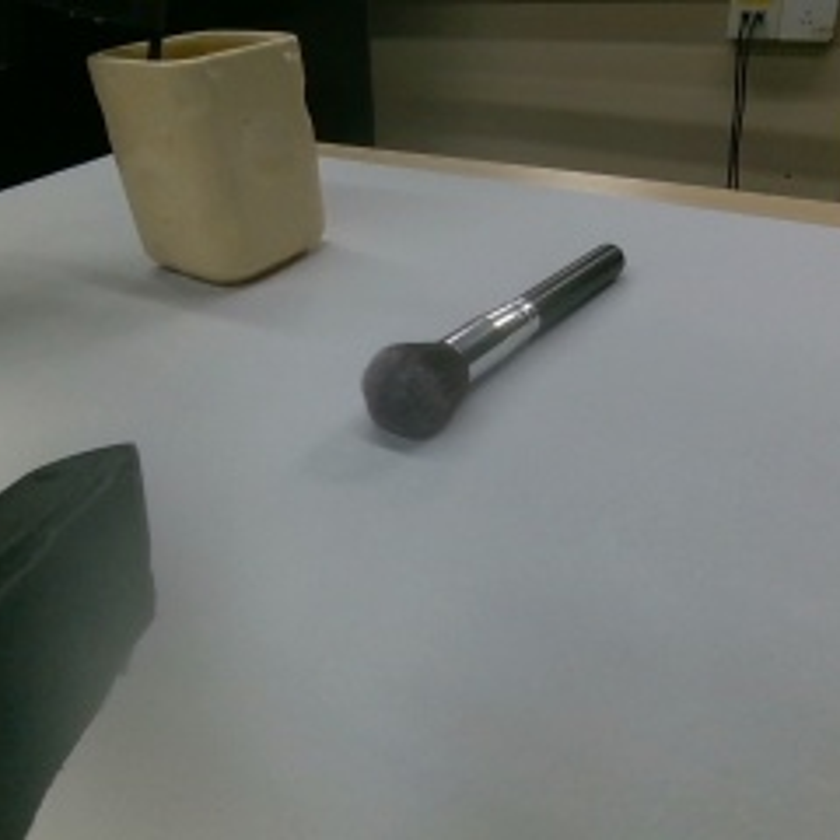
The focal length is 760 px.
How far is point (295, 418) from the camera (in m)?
0.287
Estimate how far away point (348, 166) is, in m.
0.554
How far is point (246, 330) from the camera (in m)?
0.348
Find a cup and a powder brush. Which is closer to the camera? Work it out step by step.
Cup: at (215, 159), depth ≈ 35.1 cm
Powder brush: at (495, 330), depth ≈ 29.8 cm
Depths: 29.8 < 35.1
Answer: powder brush
